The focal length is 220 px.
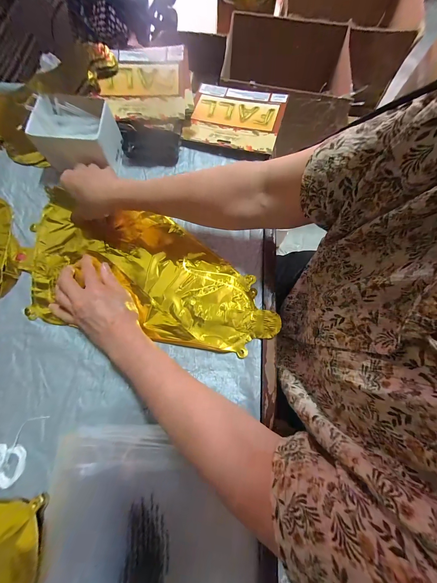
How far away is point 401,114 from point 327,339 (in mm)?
206

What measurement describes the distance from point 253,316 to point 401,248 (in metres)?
0.200

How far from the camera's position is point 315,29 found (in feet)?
2.992

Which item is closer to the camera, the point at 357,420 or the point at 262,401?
the point at 357,420

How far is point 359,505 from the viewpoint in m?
0.152

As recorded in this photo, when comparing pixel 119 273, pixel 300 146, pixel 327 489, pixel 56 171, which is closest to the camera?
pixel 327 489

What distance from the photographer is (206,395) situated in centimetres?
27.1

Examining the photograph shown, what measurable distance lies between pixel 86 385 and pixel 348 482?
1.114 feet

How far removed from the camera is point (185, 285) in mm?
374

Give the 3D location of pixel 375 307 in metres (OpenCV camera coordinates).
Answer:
(0.149, 0.015, 0.211)

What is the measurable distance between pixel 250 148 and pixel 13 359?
1.771 ft

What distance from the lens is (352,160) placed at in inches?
7.83

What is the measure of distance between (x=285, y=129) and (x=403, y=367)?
0.955 meters

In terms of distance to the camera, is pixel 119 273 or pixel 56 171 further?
pixel 56 171

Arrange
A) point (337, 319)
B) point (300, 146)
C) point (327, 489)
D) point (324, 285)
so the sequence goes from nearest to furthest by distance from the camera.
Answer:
point (327, 489)
point (337, 319)
point (324, 285)
point (300, 146)

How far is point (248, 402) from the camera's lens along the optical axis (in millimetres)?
318

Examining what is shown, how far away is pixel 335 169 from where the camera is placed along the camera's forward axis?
211 millimetres

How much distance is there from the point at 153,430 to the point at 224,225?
11.90 inches

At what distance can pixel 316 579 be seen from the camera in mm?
147

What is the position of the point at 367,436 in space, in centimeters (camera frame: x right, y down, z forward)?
(13.3, 12.9, 19.8)

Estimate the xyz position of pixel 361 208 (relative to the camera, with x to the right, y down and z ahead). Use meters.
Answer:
(0.142, -0.082, 0.220)

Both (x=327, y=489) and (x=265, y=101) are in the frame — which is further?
(x=265, y=101)

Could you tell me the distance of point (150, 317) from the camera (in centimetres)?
36.1
